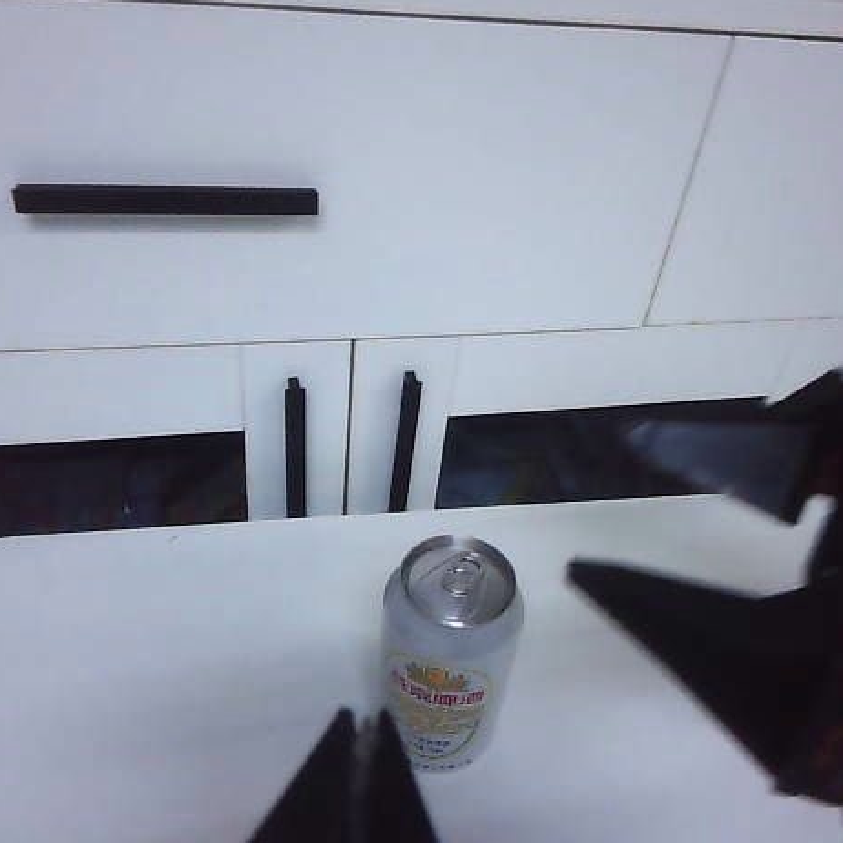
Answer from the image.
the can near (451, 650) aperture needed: 6.1 cm
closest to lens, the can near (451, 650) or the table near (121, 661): The can
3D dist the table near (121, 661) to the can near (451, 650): 20.7 cm
